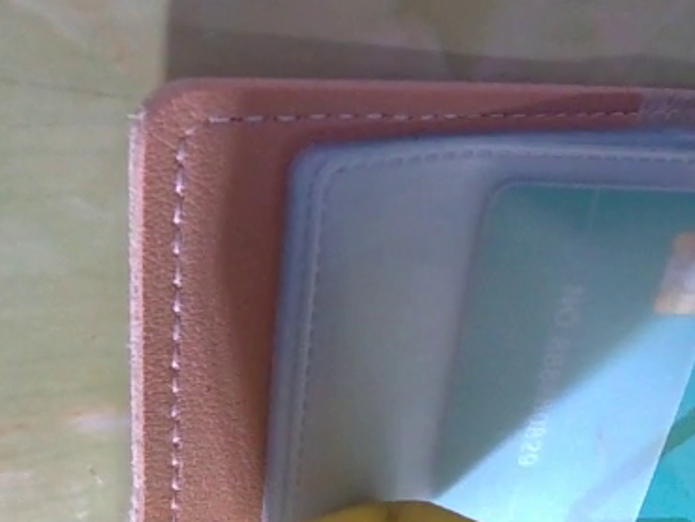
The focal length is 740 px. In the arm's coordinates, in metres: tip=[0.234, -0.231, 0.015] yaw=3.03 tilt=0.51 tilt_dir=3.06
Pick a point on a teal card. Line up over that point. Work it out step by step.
Teal card: at (609, 378)
Spot straight below the gripper: (391, 494)
Offset right in the image ≈ 0.027 m
Offset up in the image ≈ 0.014 m
Image right, in the arm's axes = (cos(yaw), sin(yaw)) = (cos(3.03), sin(3.03)) = (-0.994, 0.111)
Image up, in the arm's axes = (-sin(yaw), cos(yaw)) = (-0.111, -0.994)
Move = offset right × image right + offset up × image up = 0.027 × (-0.994, 0.111) + 0.014 × (-0.111, -0.994) = (-0.028, -0.011) m
Goal = tip + move = (0.234, -0.231) + (-0.028, -0.011) = (0.206, -0.242) m
Length of the move = √((-0.028)² + (-0.011)²) = 0.030 m
Lined up before moving (within 0.02 m)? 0.030 ≥ 0.02, so no
